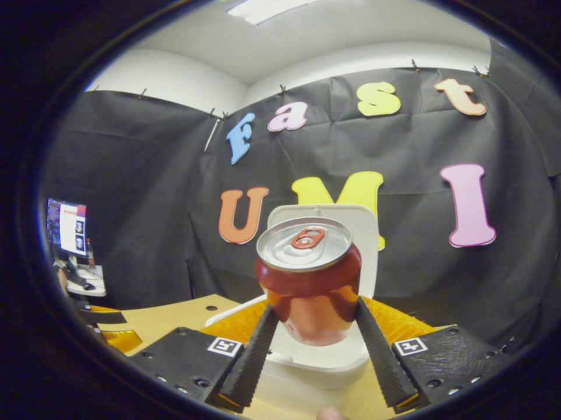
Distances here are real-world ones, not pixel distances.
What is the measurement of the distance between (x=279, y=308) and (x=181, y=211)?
1124 mm

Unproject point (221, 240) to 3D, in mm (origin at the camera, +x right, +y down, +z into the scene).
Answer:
(-312, 174, 914)

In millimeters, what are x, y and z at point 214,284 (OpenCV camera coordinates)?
(-388, 453, 905)

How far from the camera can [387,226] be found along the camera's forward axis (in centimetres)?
50.3

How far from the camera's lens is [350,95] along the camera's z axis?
660mm

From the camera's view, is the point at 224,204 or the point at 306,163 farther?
the point at 224,204

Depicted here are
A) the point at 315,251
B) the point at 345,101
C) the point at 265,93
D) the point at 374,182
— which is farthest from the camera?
the point at 265,93

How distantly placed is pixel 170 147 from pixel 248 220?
2.662 feet

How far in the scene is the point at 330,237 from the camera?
97mm

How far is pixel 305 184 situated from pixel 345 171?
0.531 feet

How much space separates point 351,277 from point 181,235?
114.3 cm

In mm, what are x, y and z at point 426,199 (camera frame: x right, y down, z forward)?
(438, -41, 435)

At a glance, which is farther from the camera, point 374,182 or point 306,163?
point 306,163

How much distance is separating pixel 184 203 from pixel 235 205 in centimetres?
41.5

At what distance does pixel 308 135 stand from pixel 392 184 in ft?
1.43

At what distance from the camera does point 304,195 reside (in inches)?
27.24

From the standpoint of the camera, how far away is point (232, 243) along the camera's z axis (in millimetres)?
868

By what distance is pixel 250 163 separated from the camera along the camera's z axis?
913mm

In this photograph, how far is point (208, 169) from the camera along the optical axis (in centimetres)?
110.3

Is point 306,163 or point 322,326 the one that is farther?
point 306,163

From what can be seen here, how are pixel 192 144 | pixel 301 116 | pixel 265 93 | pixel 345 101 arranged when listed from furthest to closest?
pixel 265 93 → pixel 192 144 → pixel 301 116 → pixel 345 101

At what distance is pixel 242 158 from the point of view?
0.96 m

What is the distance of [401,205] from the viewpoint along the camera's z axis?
484 mm
